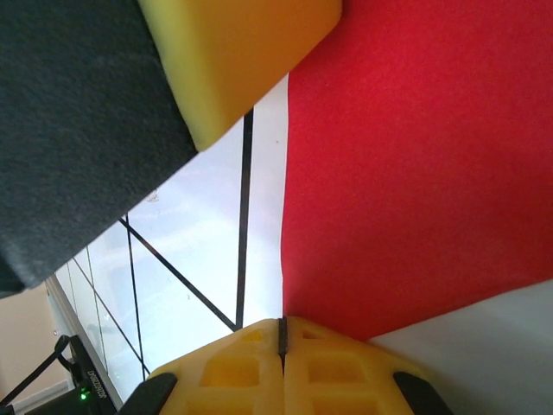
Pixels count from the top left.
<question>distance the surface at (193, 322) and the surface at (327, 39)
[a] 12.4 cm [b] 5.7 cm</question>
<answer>a</answer>
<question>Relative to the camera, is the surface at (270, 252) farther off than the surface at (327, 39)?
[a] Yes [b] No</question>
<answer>a</answer>
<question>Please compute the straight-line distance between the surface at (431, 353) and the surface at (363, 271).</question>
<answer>2.0 cm</answer>
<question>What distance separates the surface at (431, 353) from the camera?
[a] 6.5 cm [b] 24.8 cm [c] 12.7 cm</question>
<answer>a</answer>
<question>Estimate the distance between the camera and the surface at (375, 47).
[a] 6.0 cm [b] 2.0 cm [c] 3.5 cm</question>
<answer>a</answer>
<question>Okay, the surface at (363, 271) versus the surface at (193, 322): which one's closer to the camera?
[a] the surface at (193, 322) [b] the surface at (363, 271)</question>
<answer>b</answer>
